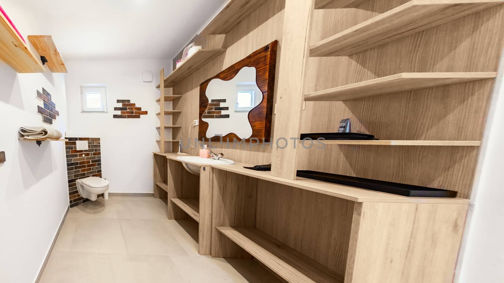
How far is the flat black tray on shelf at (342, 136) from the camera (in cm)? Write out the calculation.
Opposite edges: (299, 136), (374, 136)
Physical span: about 36.0 cm
Apparent span = 374 - 299 = 75 px
Focal length: about 170 px
Distance = focal length * physical span / apparent span = 170 * 36.0 / 75 = 81.6 cm
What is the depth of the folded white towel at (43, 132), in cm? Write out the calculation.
Opposite edges: (18, 133), (61, 132)
Physical span: about 30.3 cm
Apparent span = sqrt((61 - 18)^2 + (133 - 132)^2) = 43 px
Distance = focal length * physical span / apparent span = 170 * 30.3 / 43 = 119.8 cm
